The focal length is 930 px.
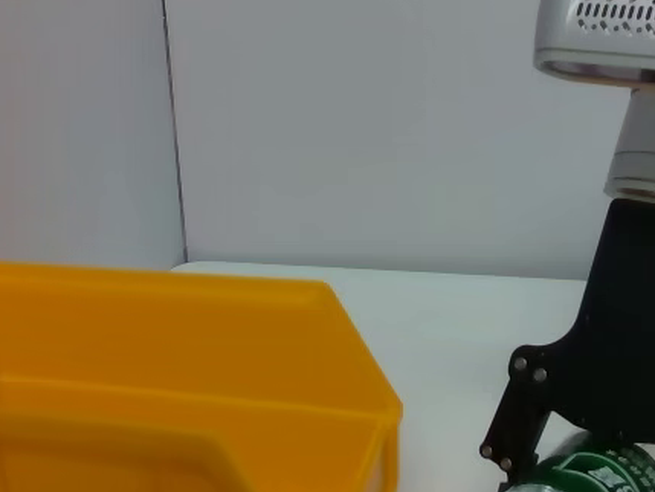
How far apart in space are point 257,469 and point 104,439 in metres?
0.147

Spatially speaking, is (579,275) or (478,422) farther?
(579,275)

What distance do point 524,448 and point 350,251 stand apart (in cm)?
41.4

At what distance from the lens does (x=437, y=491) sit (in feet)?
1.556

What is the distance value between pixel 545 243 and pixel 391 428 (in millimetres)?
383

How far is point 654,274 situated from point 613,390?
0.049m

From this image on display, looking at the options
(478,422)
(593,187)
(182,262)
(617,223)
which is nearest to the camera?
(617,223)

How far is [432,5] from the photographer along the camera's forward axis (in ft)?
2.370

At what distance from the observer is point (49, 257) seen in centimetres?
61.3

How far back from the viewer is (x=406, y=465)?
497mm

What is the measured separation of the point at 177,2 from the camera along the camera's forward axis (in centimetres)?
76.8

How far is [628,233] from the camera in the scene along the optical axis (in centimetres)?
37.1

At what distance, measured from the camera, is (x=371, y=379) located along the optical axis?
0.427m

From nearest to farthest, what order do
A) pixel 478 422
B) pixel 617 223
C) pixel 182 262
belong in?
pixel 617 223
pixel 478 422
pixel 182 262

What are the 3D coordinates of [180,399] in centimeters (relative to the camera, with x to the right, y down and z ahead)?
(-7.2, 7.5, 45.1)

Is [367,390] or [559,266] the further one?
[559,266]

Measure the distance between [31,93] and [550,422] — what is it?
0.373 meters

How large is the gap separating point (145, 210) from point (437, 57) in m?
0.263

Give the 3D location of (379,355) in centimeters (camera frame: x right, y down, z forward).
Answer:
(3.5, 7.4, 62.9)

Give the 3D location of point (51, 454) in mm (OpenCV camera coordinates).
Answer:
(-97, 73, 324)

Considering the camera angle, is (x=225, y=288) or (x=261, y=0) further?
(x=261, y=0)

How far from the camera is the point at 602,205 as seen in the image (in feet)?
2.428

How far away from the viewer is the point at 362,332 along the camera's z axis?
2.183 feet
